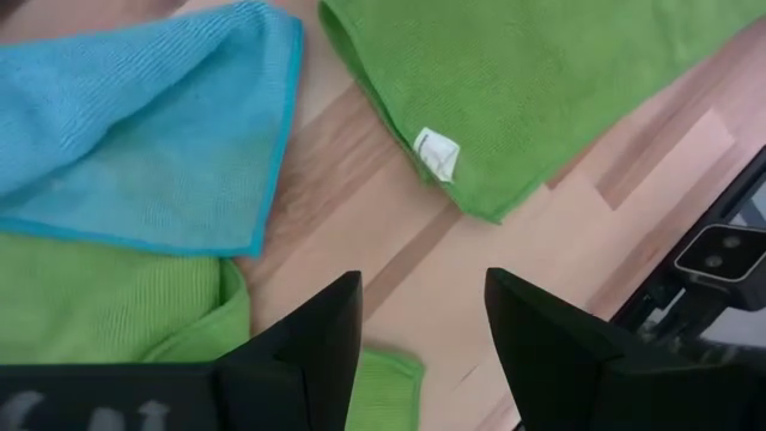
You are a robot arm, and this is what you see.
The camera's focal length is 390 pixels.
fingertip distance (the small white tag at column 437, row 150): 0.112 m
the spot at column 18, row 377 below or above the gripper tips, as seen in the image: below
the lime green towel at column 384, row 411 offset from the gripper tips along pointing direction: 0.077 m
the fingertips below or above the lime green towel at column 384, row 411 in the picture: above
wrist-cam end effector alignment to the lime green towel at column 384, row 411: left: 0.012 m; down: 0.127 m
